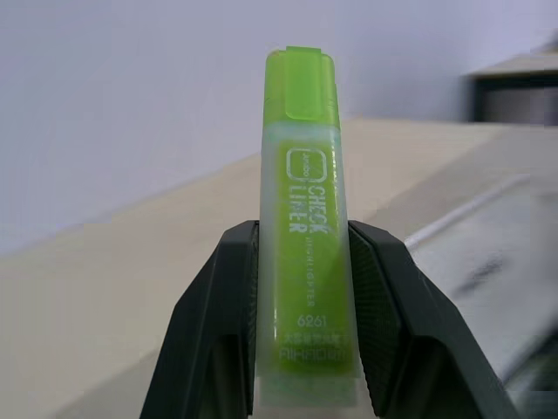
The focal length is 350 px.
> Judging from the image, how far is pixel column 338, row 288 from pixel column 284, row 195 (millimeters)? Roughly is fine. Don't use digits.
twenty-six millimetres
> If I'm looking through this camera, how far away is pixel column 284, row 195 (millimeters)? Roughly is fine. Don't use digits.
eighty-seven millimetres
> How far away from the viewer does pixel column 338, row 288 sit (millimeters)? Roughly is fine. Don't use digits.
seventy-seven millimetres
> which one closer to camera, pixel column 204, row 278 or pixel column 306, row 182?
pixel column 204, row 278
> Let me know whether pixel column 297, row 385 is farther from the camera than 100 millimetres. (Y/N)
N
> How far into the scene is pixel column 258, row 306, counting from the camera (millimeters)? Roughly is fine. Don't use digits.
seventy-six millimetres
